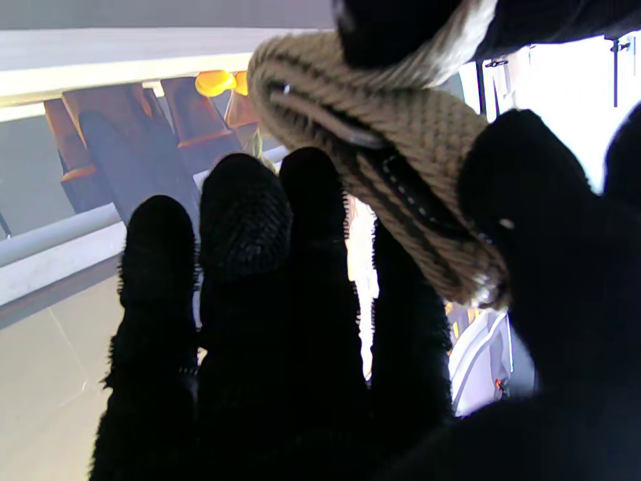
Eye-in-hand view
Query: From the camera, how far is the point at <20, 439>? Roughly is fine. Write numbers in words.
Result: Twenty-seven centimetres.
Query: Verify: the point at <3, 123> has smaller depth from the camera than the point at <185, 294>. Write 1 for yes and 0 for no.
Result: 0
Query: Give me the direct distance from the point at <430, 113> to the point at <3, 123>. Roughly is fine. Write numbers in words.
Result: Thirty-four centimetres.
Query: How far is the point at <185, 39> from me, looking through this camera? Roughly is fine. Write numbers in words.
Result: Forty centimetres.
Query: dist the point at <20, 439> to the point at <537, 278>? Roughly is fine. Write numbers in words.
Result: Thirty-seven centimetres.
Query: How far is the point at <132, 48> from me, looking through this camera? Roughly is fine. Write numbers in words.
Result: Thirty-six centimetres.
